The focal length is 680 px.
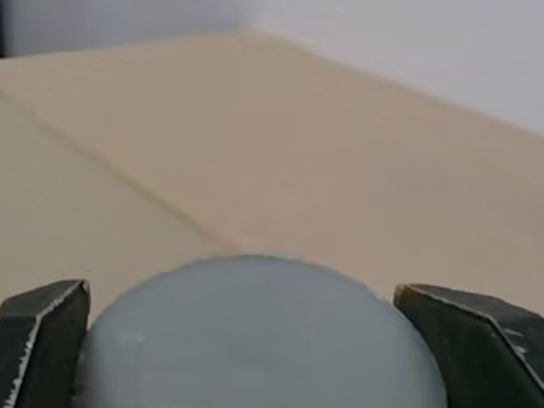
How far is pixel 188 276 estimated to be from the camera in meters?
0.096

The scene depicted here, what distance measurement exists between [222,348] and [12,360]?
0.026 m

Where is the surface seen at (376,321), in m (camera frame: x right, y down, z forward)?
(0.014, 0.016, 0.091)

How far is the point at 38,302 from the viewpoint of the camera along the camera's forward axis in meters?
0.084

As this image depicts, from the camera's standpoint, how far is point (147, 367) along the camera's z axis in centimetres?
8.1

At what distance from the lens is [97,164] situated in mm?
475

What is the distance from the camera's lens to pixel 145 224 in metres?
0.408

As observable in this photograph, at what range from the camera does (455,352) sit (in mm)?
85

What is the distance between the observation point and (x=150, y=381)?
0.259 ft

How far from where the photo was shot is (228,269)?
0.098 meters

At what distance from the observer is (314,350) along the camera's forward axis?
8.6 cm

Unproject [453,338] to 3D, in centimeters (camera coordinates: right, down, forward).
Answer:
(2.2, 1.7, 8.7)

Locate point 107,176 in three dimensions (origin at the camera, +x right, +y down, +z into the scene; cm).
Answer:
(-11.3, -1.9, 46.1)
